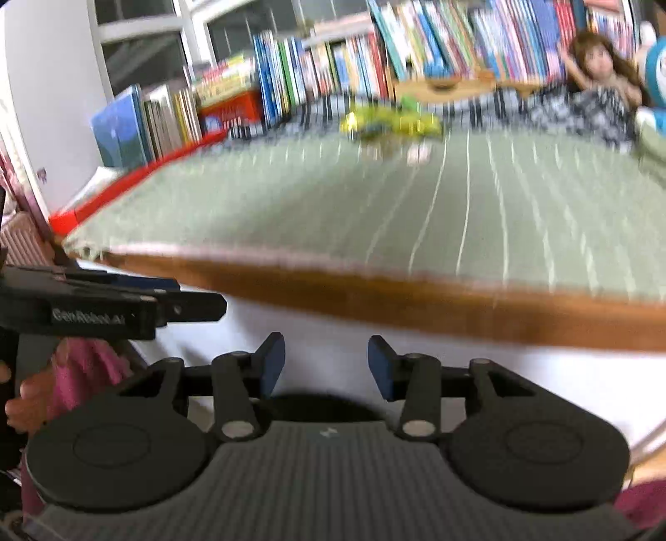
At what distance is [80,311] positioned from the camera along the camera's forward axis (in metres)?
0.10

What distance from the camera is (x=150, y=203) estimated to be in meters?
0.46

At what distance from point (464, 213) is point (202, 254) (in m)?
0.23

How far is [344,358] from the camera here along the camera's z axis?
34.0cm

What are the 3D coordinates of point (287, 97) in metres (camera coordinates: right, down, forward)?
(-0.116, -0.471, 0.769)

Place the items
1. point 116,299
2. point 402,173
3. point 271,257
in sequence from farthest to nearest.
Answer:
point 402,173 → point 271,257 → point 116,299

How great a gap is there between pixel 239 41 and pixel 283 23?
0.707 ft

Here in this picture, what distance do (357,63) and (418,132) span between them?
432mm

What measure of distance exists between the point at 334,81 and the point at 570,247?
75.2 cm

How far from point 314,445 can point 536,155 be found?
406 mm

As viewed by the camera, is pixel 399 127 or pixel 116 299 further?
pixel 399 127

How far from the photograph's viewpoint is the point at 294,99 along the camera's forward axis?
0.77 metres

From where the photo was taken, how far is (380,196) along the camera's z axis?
285 mm

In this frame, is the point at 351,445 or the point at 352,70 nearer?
the point at 351,445

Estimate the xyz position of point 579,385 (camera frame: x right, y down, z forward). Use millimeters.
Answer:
(235, 112, 204)

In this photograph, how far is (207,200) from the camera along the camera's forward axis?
39.2 centimetres

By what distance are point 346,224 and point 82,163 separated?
0.86 metres

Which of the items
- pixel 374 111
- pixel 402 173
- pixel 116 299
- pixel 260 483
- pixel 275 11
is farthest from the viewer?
pixel 275 11

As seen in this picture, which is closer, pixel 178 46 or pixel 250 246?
pixel 250 246

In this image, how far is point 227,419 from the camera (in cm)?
5.9

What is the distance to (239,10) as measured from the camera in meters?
0.84

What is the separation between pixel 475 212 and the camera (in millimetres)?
229

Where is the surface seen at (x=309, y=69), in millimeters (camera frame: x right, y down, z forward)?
(-53, -531, 714)
